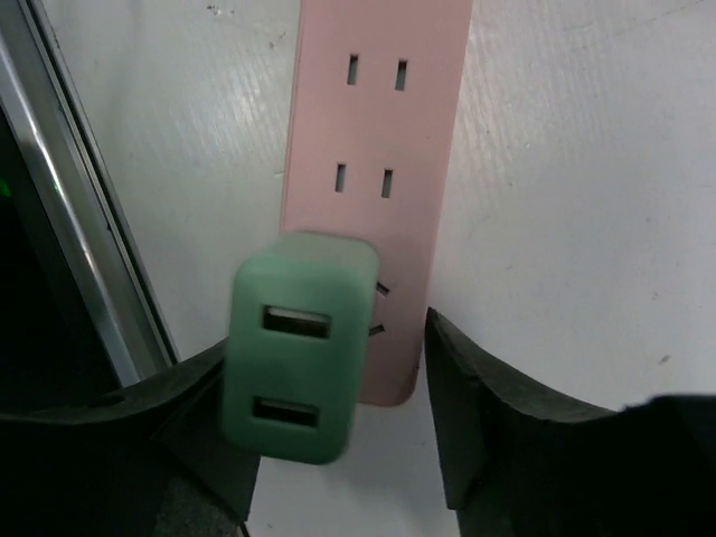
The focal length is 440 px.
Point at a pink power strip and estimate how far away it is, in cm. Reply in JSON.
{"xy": [378, 62], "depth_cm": 11.5}
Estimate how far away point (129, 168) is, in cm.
15.0
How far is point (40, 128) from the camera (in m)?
0.146
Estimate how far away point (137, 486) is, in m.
0.060
